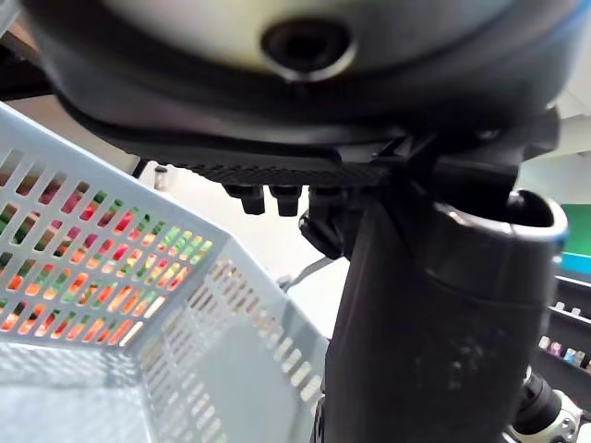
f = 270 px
[request] The surface at <421, 237> and the basket wall located at <112, 278>: which of them is farther from the lens?
[reply] the basket wall located at <112, 278>
[request] The surface at <460, 333> and the surface at <254, 183>: which of them is farther from the lens?
[reply] the surface at <254, 183>
[request] The surface at <188, 62> and the surface at <105, 371>: which of them is farther from the lens?
[reply] the surface at <105, 371>
[request] The surface at <269, 161> is how far from the camera?
[reply] 6.2 centimetres
[request] the depth at the surface at <338, 180>?
[reply] 7.4 centimetres
